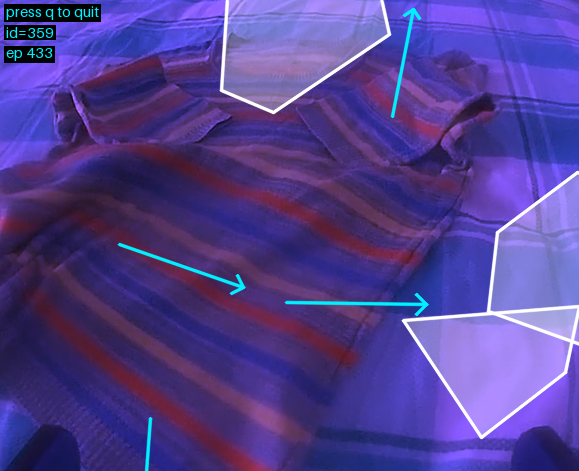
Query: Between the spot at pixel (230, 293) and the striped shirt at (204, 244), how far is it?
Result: ~1.8in
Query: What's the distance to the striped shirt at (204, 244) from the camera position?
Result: ~13.0in
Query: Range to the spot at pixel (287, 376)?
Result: ~10.0in
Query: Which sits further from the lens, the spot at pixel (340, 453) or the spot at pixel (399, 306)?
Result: The spot at pixel (399, 306)
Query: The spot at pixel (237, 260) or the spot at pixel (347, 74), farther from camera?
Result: The spot at pixel (347, 74)
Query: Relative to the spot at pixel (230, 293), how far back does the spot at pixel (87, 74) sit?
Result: ~9.9in
